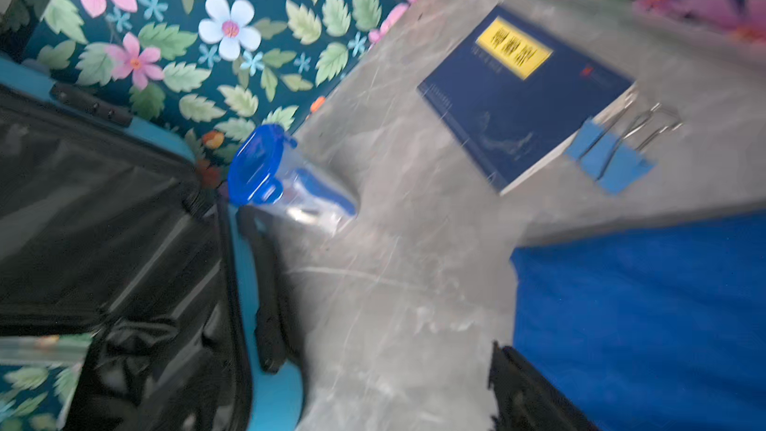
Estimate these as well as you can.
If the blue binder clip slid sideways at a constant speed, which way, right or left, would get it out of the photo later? left
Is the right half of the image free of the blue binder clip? no
